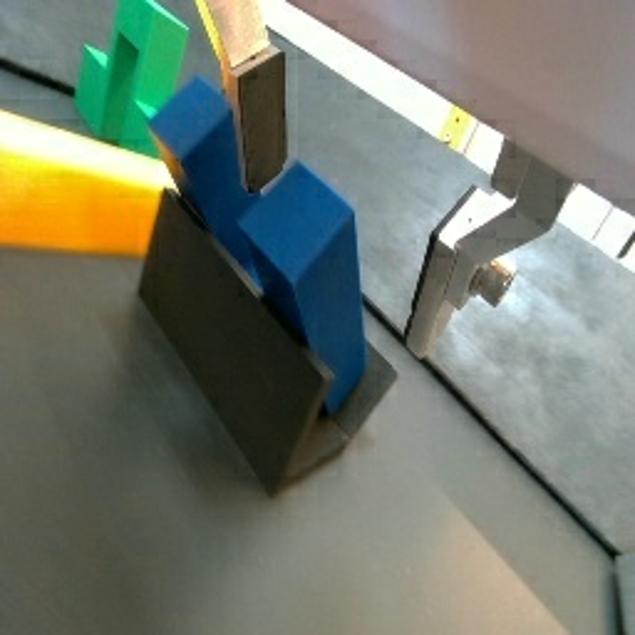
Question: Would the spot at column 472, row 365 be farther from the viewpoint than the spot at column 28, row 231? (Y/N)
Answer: Y

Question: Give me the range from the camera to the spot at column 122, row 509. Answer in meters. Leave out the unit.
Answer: 0.126

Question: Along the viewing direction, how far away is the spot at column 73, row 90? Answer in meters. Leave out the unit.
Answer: 0.390

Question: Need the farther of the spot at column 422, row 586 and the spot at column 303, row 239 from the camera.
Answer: spot at column 422, row 586

